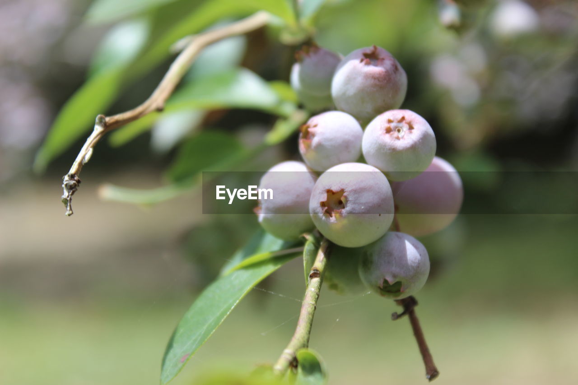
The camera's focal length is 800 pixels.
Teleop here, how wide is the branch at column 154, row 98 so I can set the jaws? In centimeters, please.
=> about 0.3 centimeters
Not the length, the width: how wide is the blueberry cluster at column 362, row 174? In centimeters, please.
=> about 2.9 centimeters
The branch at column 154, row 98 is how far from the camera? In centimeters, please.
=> about 13.5 centimeters
